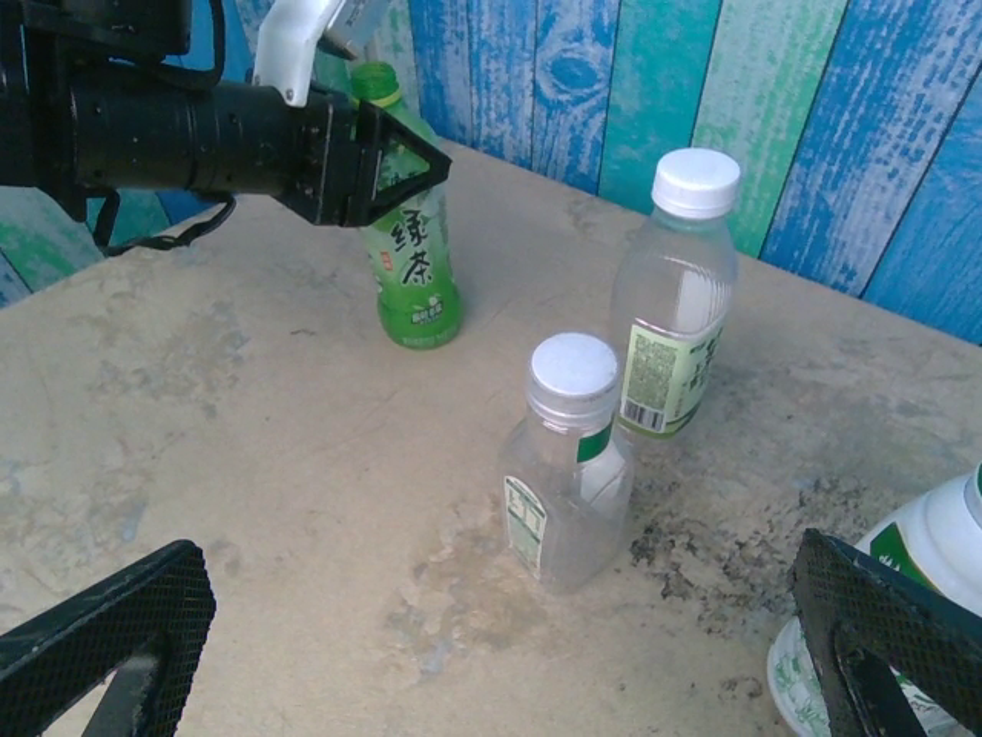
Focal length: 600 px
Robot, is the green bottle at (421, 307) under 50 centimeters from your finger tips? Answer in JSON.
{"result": true}

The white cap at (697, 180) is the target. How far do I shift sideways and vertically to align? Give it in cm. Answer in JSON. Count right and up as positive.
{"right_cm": 9.2, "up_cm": 2.0}

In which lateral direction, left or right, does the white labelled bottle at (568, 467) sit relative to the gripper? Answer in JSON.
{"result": "right"}

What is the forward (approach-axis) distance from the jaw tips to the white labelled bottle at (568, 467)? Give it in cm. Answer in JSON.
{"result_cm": 15.4}

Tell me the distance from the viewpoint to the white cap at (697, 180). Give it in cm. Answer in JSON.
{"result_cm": 28.0}

